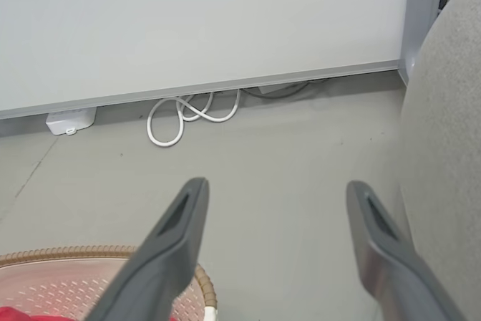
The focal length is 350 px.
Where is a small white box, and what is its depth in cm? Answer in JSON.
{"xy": [64, 122], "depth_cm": 74.5}
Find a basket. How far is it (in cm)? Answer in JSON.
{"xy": [49, 281], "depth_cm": 37.5}
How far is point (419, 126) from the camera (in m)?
0.312
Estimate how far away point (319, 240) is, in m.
0.504
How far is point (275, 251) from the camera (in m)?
0.501
